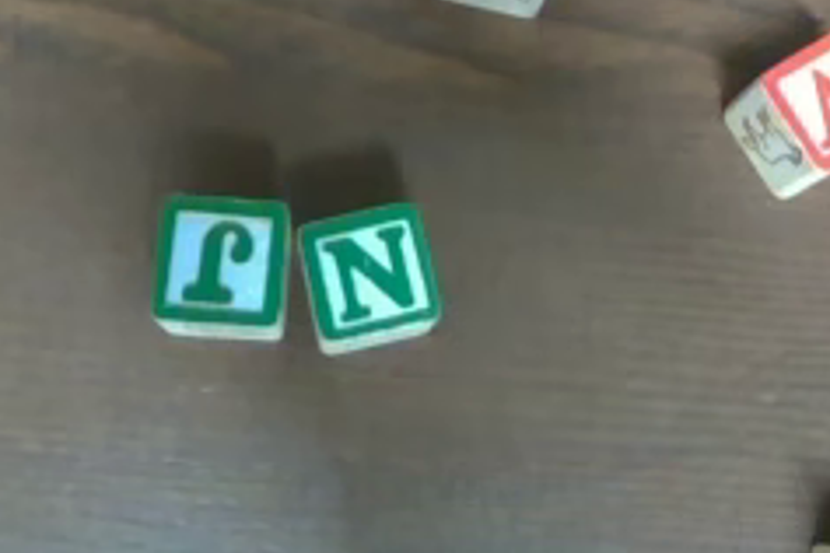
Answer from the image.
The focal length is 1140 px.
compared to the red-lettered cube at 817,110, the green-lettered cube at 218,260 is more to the left in this shot.
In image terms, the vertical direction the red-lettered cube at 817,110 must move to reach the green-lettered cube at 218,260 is down.
